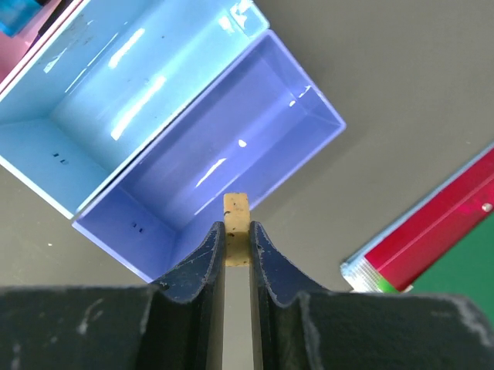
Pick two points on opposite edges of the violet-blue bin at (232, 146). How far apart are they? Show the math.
Actual span ≈ 16.5 cm
Edge pixels: (117, 258), (308, 77)
Span in pixels = √((308 − 117)² + (258 − 77)²) = 263 px
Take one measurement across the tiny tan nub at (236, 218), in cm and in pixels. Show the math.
Actual span ≈ 4.0 cm
Edge pixels: (236, 192), (237, 266)
Span in pixels = √((237 − 236)² + (266 − 192)²) = 74 px
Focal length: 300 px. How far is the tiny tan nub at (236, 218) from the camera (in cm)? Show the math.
Depth = focal length × actual span / span in pixels = 300 × 4.0 / 74 = 16.2 cm
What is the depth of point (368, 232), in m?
0.289
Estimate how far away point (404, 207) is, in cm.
28.3
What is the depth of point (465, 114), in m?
0.259
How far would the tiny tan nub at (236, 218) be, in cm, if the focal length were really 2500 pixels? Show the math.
Depth = focal length × actual span / span in pixels = 2500 × 4.0 / 74 = 135.1 cm
